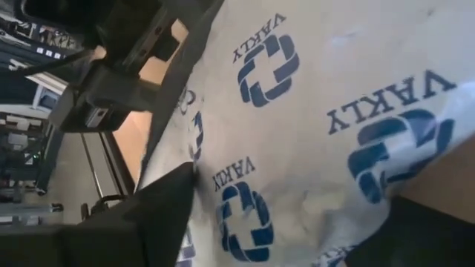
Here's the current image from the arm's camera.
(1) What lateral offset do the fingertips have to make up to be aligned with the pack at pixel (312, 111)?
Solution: 13 mm right
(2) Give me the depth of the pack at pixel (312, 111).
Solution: 74 mm
